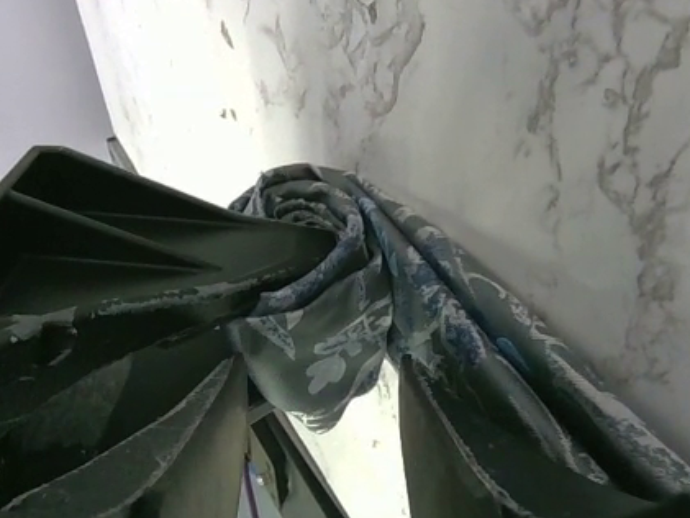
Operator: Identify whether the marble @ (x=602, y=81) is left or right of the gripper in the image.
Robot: right
